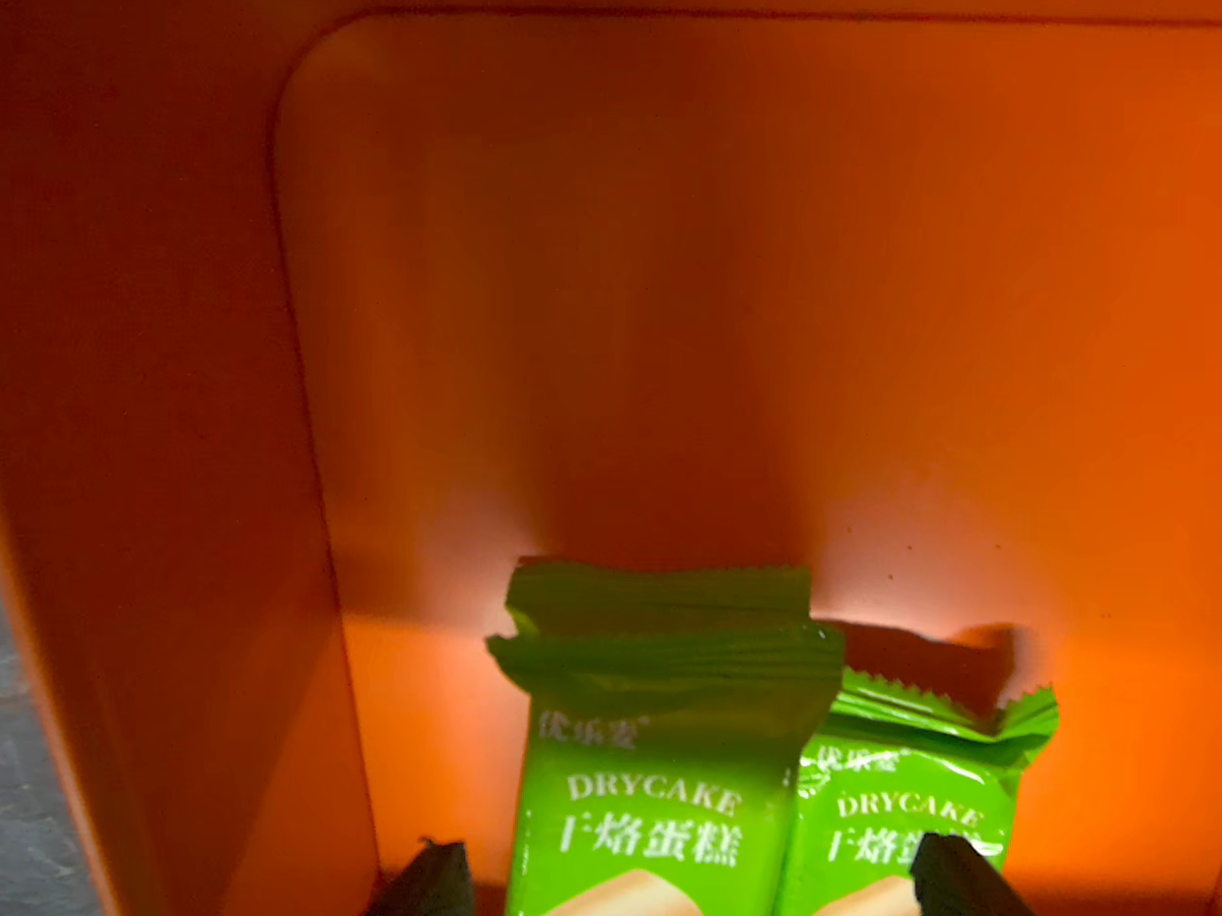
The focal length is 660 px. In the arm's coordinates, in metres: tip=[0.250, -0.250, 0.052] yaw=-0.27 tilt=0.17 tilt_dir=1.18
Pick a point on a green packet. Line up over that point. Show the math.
Green packet: at (908, 770)
Going straight down, the gripper lands at: (695, 808)
Offset right in the picture ≈ 0.039 m
Offset up in the picture ≈ -0.004 m
Picture right, in the arm's axes = (cos(yaw), sin(yaw)) = (cos(-0.27), sin(-0.27)) = (0.964, -0.267)
Picture up, in the arm's axes = (-sin(yaw), cos(yaw)) = (0.267, 0.964)
Move = offset right × picture right + offset up × picture up = 0.039 × (0.964, -0.267) + (-0.004) × (0.267, 0.964) = (0.037, -0.014) m
New position = tip + move = (0.250, -0.250) + (0.037, -0.014) = (0.287, -0.264) m
Distance to move = √(0.037² + (-0.014)²) = 0.040 m
Lined up before moving (within 0.02 m)? 0.040 ≥ 0.02, so no
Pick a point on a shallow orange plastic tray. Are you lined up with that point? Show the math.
Shallow orange plastic tray: at (1072, 278)
Going straight down, the gripper lands at: (695, 808)
Offset right in the picture ≈ 0.064 m
Offset up in the picture ≈ 0.076 m
Picture right, in the arm's axes = (cos(yaw), sin(yaw)) = (cos(-0.27), sin(-0.27)) = (0.964, -0.267)
Picture up, in the arm's axes = (-sin(yaw), cos(yaw)) = (0.267, 0.964)
Move = offset right × picture right + offset up × picture up = 0.064 × (0.964, -0.267) + 0.076 × (0.267, 0.964) = (0.082, 0.056) m
New position = tip + move = (0.250, -0.250) + (0.082, 0.056) = (0.332, -0.194) m
Distance to move = √(0.082² + 0.056²) = 0.099 m
Lined up (within 0.02 m)? 0.099 ≥ 0.02, so no
